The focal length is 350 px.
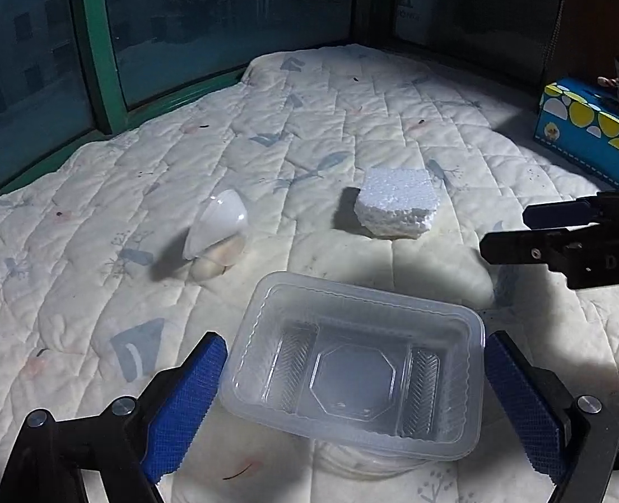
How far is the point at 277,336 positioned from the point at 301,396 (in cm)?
2.6

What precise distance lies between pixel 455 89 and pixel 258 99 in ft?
1.098

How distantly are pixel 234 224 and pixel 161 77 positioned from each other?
0.420 meters

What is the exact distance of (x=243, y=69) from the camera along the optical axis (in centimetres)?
57.4

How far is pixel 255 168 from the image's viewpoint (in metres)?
0.352

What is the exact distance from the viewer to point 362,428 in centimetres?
10.7

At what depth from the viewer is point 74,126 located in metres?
0.422

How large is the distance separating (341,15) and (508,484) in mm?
866

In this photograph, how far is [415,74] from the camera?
0.555 meters

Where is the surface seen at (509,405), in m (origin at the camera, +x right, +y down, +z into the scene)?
(0.057, 0.047, 0.082)

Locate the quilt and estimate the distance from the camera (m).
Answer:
(298, 129), 0.409 m

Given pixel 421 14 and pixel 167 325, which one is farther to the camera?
pixel 421 14

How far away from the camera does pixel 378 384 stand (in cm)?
11.8

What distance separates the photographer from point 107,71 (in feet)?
1.296

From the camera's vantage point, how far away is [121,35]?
0.393 metres

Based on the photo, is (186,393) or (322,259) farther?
(322,259)

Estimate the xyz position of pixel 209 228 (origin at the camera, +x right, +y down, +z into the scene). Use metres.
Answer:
(-0.068, -0.015, 0.228)

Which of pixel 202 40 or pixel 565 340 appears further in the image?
pixel 202 40
